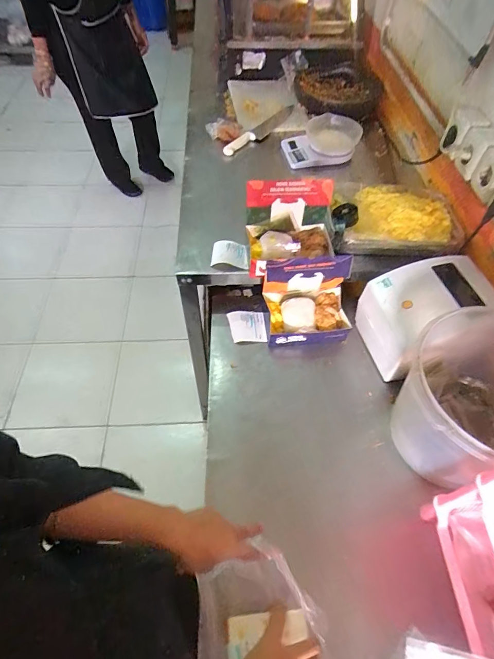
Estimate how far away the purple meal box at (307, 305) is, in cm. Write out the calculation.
Edges: (264, 277), (349, 277)
Physical size across the view ≈ 18.1 cm
Size in the image = 349 - 264 = 85 px
Focal length ≈ 370 px
Distance = focal length · physical size / size in the image = 370 · 18.1 / 85 = 78.8 cm
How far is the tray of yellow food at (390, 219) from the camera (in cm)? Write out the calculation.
Edges: (332, 209), (452, 212)
Physical size across the view ≈ 27.5 cm
Size in the image = √((452 - 332)² + (212 - 209)²) = 120 px
Distance = focal length · physical size / size in the image = 370 · 27.5 / 120 = 84.8 cm
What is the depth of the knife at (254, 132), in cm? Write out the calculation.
Edges: (223, 154), (293, 110)
Physical size across the view ≈ 25.1 cm
Size in the image = √((293 - 223)² + (154 - 110)²) = 83 px
Distance = focal length · physical size / size in the image = 370 · 25.1 / 83 = 111.9 cm
